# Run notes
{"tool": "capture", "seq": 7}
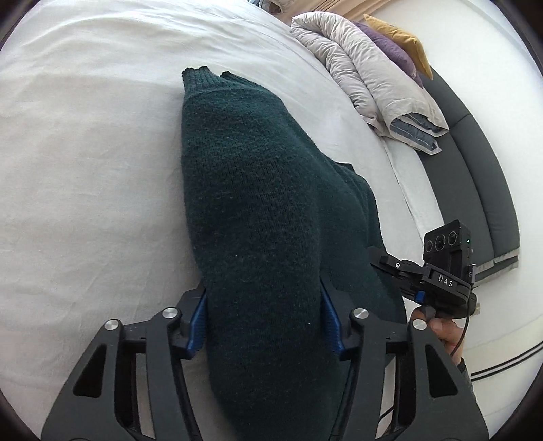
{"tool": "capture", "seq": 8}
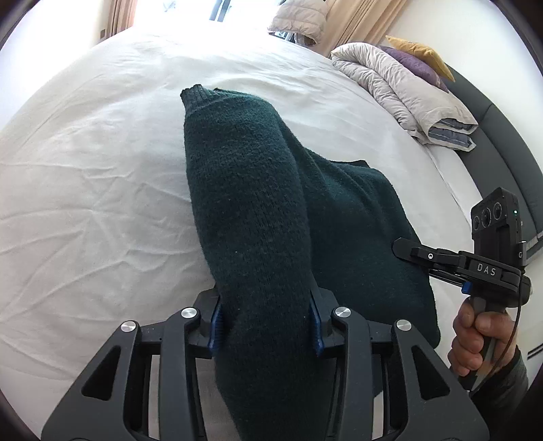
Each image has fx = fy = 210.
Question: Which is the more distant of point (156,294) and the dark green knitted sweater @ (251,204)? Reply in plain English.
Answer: Probably point (156,294).

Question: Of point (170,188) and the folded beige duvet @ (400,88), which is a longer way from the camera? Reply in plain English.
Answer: Looks like the folded beige duvet @ (400,88).

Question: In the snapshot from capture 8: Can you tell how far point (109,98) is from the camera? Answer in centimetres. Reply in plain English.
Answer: It's 21.5 centimetres away.

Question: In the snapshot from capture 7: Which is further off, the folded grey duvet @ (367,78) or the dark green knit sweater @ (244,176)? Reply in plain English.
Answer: The folded grey duvet, it's more distant.

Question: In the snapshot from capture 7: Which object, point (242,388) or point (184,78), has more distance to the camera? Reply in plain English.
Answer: Point (184,78) is deeper.

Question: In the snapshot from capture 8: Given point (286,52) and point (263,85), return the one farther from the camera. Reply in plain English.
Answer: My answer is point (286,52).

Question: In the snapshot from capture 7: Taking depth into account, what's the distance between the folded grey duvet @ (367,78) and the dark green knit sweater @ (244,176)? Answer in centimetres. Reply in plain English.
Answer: approx 102.6 centimetres

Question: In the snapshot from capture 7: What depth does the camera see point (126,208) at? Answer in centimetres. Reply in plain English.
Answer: Point (126,208) sits about 9.2 centimetres away.

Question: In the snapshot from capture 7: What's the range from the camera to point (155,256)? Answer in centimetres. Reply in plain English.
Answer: The depth is 9.5 centimetres.

